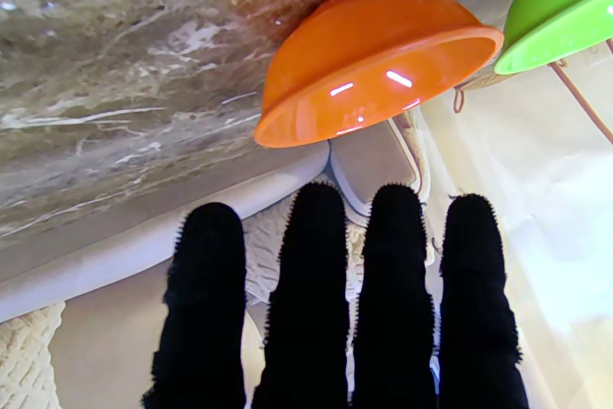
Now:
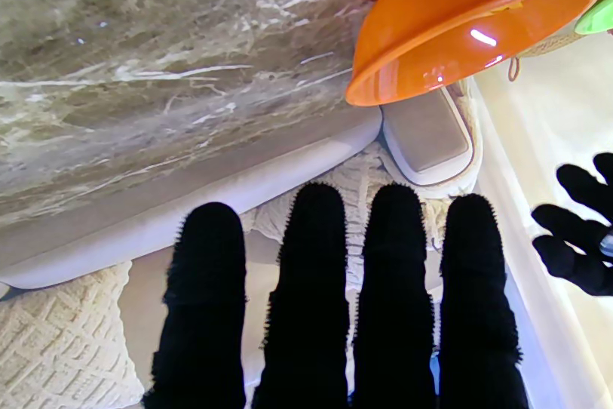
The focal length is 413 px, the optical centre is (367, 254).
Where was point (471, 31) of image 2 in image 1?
[386, 72]
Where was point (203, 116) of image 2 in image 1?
[126, 156]
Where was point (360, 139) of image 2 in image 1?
[308, 171]
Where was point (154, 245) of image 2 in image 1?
[89, 285]
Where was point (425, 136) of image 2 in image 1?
[372, 166]
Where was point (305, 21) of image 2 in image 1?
[212, 65]
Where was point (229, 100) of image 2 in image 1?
[151, 140]
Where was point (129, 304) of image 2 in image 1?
[60, 349]
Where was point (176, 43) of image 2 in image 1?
[65, 90]
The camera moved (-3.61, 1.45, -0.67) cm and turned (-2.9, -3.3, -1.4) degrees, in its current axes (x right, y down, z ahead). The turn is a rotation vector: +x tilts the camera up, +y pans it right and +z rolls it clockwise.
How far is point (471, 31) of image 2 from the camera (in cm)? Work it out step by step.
Same point in image 1: (386, 72)
Lens distortion: small
With the camera's turn undone = (386, 72) rotated by (2.9, 3.3, 1.4) degrees = (416, 46)
Shift in x = 416 - 471 = -55 px
Pixels from centre = 416 - 367 = 49 px
Depth = (focal length · move right - pixels from centre · move ahead) / shift = (413 · (-3.61) - 49 · (-0.67)) / (-55) = (-1490.93 - (-32.83)) / (-55) = -1458.1 / (-55) = 26.5 cm
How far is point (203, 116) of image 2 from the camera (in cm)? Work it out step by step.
Same point in image 1: (126, 156)
Lens distortion: small
With the camera's turn undone = (126, 156) rotated by (2.9, 3.3, 1.4) degrees = (157, 132)
Shift in x = 157 - 203 = -46 px
Pixels from centre = 157 - 367 = -210 px
Depth = (focal length · move right - pixels from centre · move ahead) / shift = (413 · (-3.61) - (-210) · (-0.67)) / (-46) = (-1490.93 - 140.7) / (-46) = -1631.63 / (-46) = 35.5 cm
